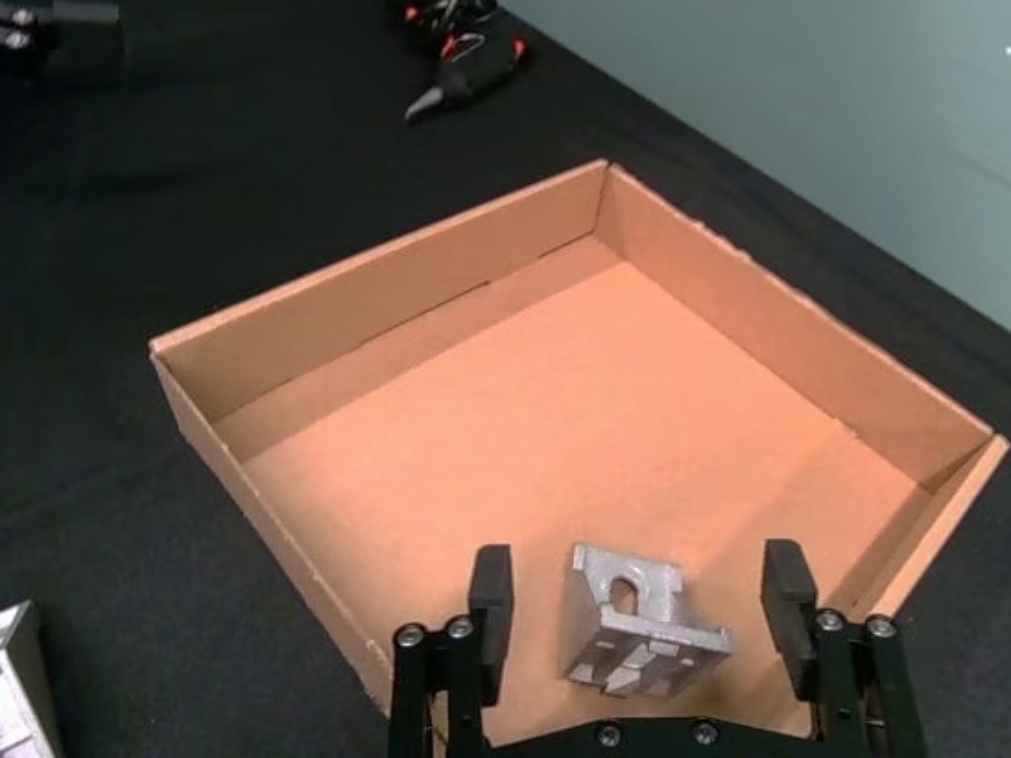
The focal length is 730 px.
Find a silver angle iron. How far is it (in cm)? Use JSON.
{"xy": [641, 637], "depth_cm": 17.8}
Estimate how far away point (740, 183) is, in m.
0.413
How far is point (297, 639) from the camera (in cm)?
20.2
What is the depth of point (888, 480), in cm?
27.9
